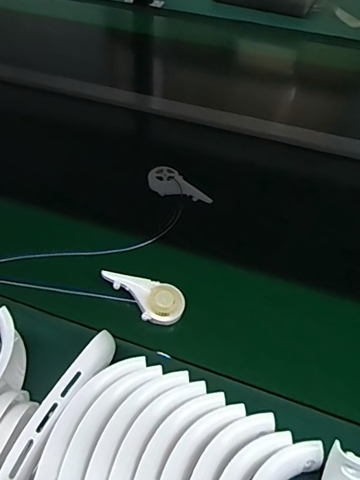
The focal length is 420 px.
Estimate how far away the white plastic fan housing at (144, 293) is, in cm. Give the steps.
Endpoints: (102, 277), (185, 297)
True span ≈ 9.1 cm
Span in the image = sqrt((185 - 102)^2 + (297 - 277)^2) = 85 px
Depth = focal length * true span / span in the image = 420 * 9.1 / 85 = 45.0 cm
